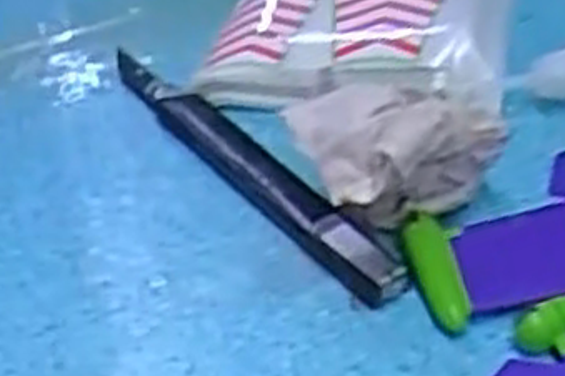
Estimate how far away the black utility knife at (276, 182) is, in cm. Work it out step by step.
Opposite edges: (118, 49), (400, 293)
Physical size across the line of sight ≈ 12.2 cm
Size in pixels = √((400 − 118)² + (293 − 49)²) = 373 px
Focal length ≈ 1210 px
Distance from the camera = focal length × physical size ÷ size in pixels = 1210 × 12.2 ÷ 373 = 39.6 cm
